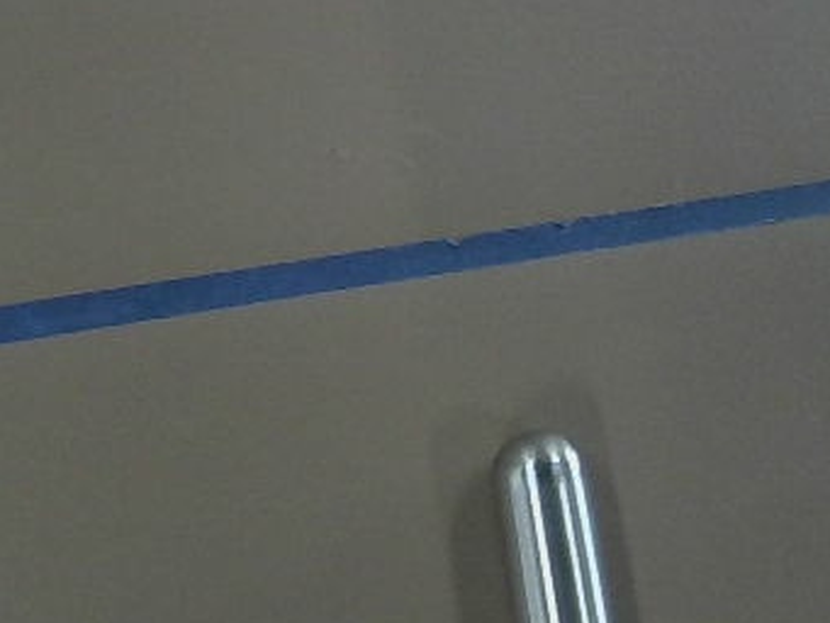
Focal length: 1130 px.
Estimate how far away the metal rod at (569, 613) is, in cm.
28.2
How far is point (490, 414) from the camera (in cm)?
30.4
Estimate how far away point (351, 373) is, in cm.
30.1
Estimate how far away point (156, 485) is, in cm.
28.8
